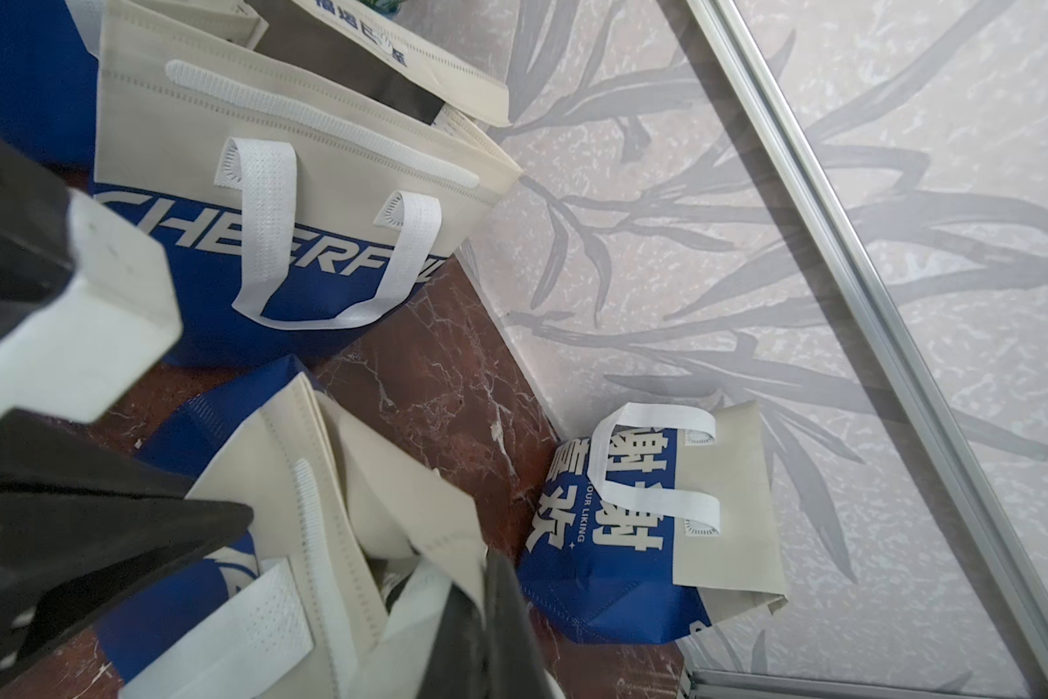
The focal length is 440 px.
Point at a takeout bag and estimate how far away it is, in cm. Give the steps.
Position in the image: (628, 573)
Endpoints: (526, 542), (771, 504)
Apparent size = √((771 - 526)² + (542 - 504)²) = 248 px
True size ≈ 24.1 cm
Depth = focal length × true size / apparent size = 440 × 24.1 / 248 = 42.8 cm
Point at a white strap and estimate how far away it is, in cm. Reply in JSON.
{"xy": [672, 503], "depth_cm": 40.2}
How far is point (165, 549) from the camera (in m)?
0.151
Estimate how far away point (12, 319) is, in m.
0.069
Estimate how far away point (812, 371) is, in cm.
48.5
